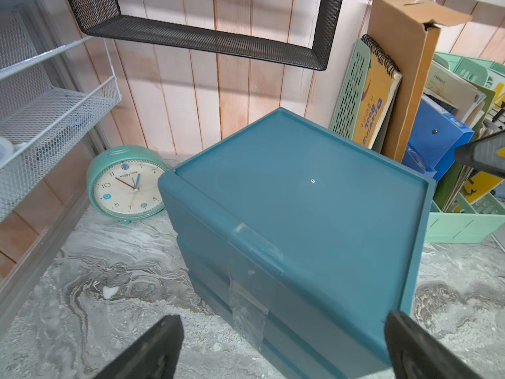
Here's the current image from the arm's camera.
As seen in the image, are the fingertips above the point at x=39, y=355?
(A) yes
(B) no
(A)
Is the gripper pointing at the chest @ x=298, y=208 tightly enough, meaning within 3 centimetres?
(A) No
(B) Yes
(B)
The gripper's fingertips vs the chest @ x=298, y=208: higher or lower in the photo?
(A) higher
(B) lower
(B)
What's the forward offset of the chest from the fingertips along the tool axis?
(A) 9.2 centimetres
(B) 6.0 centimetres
(A)
